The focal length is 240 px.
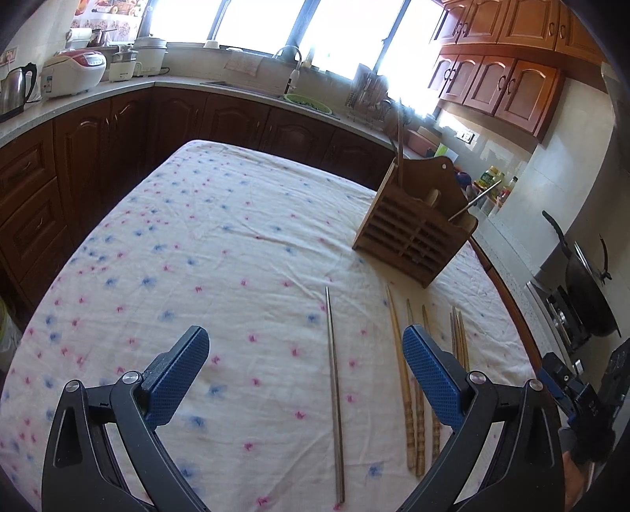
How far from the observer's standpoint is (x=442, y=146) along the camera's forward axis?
1.05 meters

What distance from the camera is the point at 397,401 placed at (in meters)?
0.20

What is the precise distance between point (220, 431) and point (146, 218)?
9.90 inches

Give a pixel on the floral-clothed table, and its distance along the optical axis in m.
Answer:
(220,236), 0.281 m

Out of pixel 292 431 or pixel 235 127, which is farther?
pixel 235 127

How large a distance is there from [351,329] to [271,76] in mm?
1755

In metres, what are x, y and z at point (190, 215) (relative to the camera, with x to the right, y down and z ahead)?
(-0.146, -0.057, 0.289)

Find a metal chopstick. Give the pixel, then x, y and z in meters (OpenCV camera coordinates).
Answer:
(335, 394), at (0.028, 0.118, 0.186)

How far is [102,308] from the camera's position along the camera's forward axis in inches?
6.22

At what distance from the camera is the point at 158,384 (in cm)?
6.3

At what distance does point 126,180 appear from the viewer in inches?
41.53

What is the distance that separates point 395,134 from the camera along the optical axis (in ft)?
4.86

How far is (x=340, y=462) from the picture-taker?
140 mm

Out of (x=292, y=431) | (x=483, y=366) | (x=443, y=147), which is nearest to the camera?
(x=292, y=431)

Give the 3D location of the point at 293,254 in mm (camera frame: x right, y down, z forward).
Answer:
(-12, -5, 304)

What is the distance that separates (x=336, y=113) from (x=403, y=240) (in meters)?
1.41

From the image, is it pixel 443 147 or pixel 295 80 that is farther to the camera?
pixel 295 80

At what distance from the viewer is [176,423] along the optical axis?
0.410 ft

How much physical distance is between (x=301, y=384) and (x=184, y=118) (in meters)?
1.40
